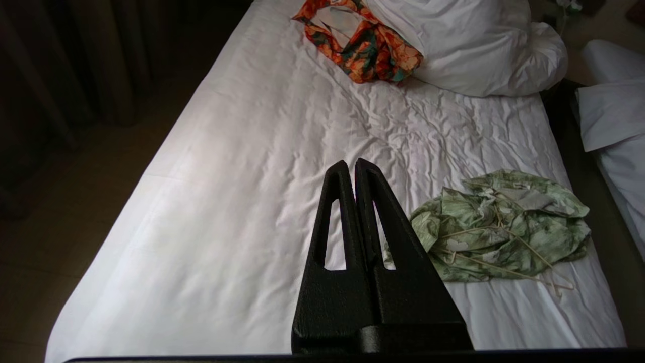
1. What depth does the camera see the shirt at (504, 226) at (millimeters)?
804 millimeters
2. Find the depth of the point at (336, 79). In millimeters, please.
1021 millimeters
3. Can you estimate how far the point at (88, 286) is from the point at (537, 314) (millimeters)?
901 millimeters
4. Tell me how far it is between the point at (108, 160) and the shirt at (504, 226). In millimeters, please.
1427 millimeters
